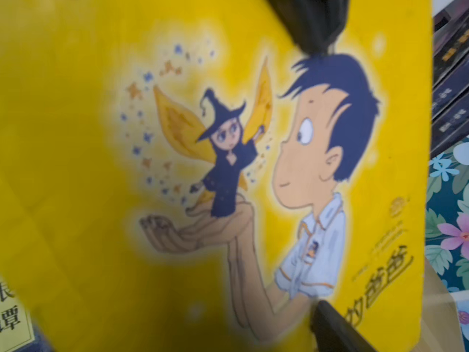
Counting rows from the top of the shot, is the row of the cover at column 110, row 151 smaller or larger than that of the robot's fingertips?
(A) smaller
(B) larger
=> A
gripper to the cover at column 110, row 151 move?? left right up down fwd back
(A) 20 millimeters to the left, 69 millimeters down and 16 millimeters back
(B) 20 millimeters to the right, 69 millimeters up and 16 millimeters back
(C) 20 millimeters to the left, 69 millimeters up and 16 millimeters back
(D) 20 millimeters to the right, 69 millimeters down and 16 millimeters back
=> C
